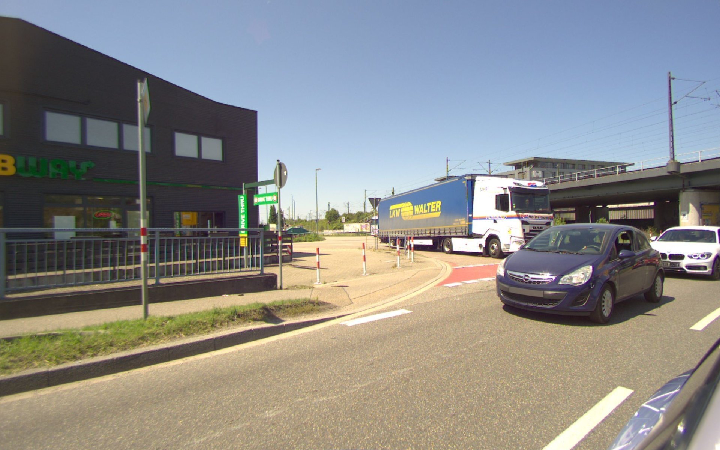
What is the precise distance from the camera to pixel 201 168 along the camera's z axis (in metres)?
17.1

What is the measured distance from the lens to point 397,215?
2837 centimetres

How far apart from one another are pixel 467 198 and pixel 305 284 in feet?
39.4

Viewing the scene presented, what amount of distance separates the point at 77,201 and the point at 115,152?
7.53 feet

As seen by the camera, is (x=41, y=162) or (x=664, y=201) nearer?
(x=41, y=162)

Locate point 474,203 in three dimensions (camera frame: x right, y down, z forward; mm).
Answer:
(6177, -859, 19283)

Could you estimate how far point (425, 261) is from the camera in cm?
1548

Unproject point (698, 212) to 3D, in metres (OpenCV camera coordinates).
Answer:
(31.30, -0.76, 33.95)

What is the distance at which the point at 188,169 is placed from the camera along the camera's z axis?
16.7 meters

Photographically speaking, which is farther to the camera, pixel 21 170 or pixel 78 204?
pixel 78 204

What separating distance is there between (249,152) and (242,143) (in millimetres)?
538

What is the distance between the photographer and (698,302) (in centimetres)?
691

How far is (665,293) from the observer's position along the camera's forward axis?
714 cm

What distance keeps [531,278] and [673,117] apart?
130 ft

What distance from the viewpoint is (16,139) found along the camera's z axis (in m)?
12.5

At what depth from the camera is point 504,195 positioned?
19.1 meters

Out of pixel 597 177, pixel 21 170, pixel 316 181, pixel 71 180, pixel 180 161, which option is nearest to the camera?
pixel 21 170

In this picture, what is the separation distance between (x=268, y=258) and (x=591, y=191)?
145 ft

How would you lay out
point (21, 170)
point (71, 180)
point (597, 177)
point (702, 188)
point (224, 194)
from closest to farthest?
point (21, 170)
point (71, 180)
point (224, 194)
point (702, 188)
point (597, 177)

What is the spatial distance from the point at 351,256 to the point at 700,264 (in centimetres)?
1277

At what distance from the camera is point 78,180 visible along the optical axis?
45.1 feet

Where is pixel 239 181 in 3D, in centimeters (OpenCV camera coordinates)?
(-571, -188, 1840)

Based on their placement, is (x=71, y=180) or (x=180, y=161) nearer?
(x=71, y=180)
